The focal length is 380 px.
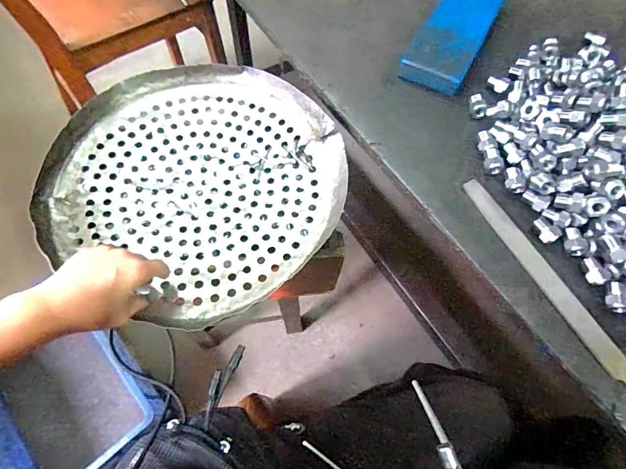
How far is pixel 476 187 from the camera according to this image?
46.8 centimetres

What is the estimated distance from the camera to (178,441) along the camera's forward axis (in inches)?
16.83

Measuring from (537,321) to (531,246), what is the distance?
0.08 metres

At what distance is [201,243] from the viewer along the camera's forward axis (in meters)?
0.49

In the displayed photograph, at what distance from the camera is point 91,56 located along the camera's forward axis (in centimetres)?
82.1

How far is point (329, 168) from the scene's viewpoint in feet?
1.72

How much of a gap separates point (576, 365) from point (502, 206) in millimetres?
187

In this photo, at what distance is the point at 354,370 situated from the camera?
937 millimetres

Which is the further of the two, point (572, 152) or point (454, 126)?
point (454, 126)

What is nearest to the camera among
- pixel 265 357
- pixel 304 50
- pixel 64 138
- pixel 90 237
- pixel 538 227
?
pixel 538 227

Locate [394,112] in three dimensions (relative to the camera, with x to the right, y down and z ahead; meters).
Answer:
(0.115, -0.173, 0.542)

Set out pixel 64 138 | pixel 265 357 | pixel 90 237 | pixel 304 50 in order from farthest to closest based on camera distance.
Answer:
pixel 265 357 > pixel 304 50 > pixel 64 138 > pixel 90 237

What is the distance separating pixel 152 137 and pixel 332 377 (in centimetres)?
67.7

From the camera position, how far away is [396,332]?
952mm

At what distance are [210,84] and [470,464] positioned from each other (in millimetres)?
648

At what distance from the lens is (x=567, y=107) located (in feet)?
1.54

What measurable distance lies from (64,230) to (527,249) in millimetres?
554

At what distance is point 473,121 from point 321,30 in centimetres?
29.1

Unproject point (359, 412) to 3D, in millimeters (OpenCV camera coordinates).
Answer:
(59, 228, 490)

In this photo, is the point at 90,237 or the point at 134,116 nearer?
the point at 90,237

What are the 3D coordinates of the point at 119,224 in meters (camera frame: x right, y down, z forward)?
(-0.252, -0.012, 0.499)

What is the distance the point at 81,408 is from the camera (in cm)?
89.5

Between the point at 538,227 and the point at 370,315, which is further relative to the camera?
the point at 370,315
